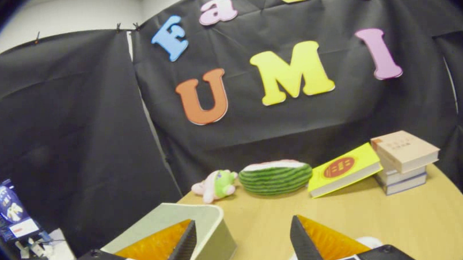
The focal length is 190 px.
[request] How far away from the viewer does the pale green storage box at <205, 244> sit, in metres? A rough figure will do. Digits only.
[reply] 0.33
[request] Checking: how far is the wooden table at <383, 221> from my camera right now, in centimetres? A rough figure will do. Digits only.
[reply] 35
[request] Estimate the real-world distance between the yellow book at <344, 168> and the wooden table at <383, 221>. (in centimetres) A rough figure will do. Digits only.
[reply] 28
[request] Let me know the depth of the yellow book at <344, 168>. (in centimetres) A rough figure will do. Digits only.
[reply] 59
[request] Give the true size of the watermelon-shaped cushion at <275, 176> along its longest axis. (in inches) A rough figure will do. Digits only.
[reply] 11
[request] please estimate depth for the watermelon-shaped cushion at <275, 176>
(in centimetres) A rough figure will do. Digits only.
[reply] 66
